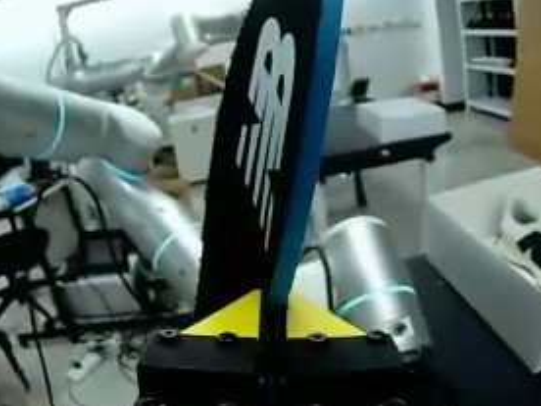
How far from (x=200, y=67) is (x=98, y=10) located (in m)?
1.417

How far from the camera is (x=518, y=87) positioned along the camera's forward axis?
3.127 metres

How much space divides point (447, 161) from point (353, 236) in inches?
126.77

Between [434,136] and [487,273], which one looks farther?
[434,136]

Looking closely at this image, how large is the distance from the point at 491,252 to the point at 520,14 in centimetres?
347.2

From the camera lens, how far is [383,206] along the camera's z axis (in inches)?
106.28

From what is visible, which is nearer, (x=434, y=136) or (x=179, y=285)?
(x=179, y=285)

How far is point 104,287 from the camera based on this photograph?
71.29 inches

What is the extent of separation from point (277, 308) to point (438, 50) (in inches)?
203.44

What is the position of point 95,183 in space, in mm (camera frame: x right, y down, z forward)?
(-283, -25, 629)

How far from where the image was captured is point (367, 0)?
4245mm

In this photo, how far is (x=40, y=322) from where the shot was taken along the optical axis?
196.9 centimetres

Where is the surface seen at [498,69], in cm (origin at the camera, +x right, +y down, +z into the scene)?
(250.7, -137.8, 387.0)

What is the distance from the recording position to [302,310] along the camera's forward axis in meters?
0.107

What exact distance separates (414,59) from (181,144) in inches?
113.61

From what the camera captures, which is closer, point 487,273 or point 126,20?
point 487,273

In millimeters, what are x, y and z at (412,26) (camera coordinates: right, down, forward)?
(1632, -1966, 4216)

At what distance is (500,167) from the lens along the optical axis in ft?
9.939

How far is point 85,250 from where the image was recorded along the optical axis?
6.215 ft

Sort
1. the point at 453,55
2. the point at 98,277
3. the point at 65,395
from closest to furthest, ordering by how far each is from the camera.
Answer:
the point at 65,395 < the point at 98,277 < the point at 453,55

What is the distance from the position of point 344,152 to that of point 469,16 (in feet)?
12.949

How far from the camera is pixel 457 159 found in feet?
11.133

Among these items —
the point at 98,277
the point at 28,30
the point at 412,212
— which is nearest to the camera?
the point at 98,277
